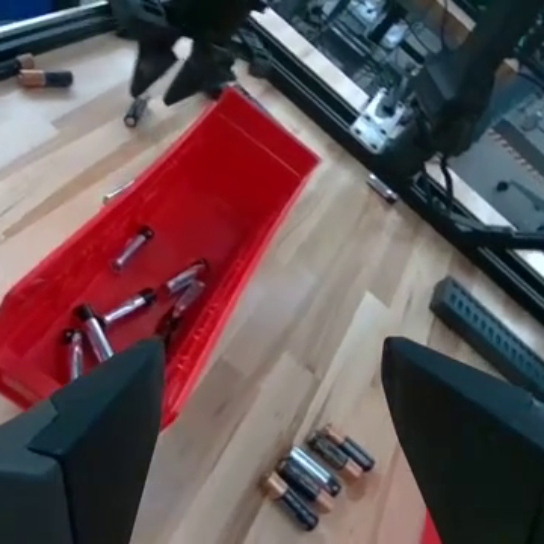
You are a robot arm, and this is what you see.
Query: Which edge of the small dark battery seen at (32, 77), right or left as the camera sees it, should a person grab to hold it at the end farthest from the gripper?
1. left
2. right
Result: 1
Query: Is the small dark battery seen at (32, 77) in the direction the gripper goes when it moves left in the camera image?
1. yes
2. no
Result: 1
